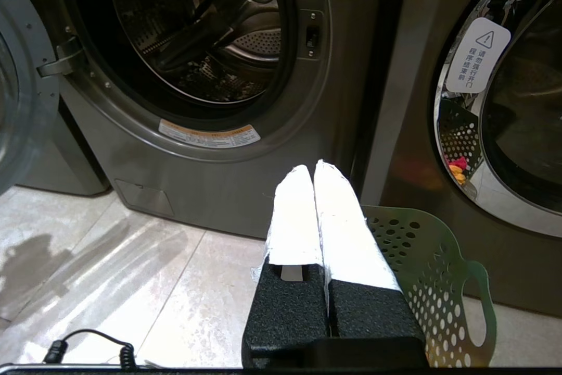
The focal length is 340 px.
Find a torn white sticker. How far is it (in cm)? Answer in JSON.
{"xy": [485, 40], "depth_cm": 42.6}
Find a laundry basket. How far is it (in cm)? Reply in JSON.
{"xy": [416, 240], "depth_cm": 67.3}
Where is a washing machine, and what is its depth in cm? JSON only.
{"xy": [492, 157], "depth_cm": 53.5}
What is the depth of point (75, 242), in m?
0.988
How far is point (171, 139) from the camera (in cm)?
79.3
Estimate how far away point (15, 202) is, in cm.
110.2
